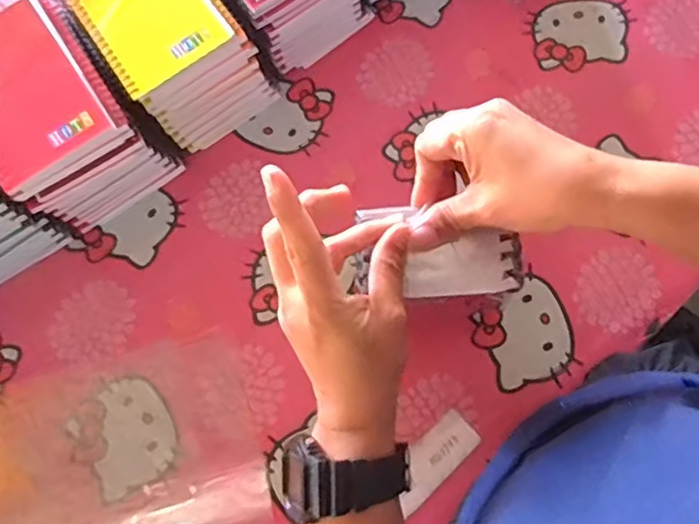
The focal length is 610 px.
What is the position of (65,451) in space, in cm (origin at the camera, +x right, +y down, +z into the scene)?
(-20.6, 13.7, 49.1)

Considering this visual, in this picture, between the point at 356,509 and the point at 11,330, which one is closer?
the point at 356,509

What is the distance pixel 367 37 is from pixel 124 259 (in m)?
0.279

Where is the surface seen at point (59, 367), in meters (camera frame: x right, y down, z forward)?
(-0.220, 0.079, 0.506)

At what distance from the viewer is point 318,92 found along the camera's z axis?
529mm

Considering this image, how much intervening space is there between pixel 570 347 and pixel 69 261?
0.403 m

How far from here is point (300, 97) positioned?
1.735 feet

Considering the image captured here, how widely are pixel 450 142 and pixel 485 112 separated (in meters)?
0.024

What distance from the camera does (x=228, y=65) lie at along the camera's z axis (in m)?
0.463

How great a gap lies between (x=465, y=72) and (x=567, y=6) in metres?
0.114

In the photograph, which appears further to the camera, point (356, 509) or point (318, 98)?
point (318, 98)

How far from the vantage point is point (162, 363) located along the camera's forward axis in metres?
0.498

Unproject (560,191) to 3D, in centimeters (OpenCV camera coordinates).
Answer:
(10.5, -3.5, 29.6)

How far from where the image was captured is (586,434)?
1.090 ft

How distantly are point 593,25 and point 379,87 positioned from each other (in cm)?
19.8

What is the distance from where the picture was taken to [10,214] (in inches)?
18.24

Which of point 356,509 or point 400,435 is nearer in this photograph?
point 356,509

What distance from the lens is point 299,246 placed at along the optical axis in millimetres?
293

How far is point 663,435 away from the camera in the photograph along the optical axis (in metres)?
0.270

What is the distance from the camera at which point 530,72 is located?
1.658 feet

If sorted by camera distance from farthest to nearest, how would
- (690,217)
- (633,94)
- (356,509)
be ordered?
(633,94) > (356,509) > (690,217)

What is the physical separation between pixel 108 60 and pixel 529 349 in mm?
373

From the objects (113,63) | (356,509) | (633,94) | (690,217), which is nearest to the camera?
(690,217)
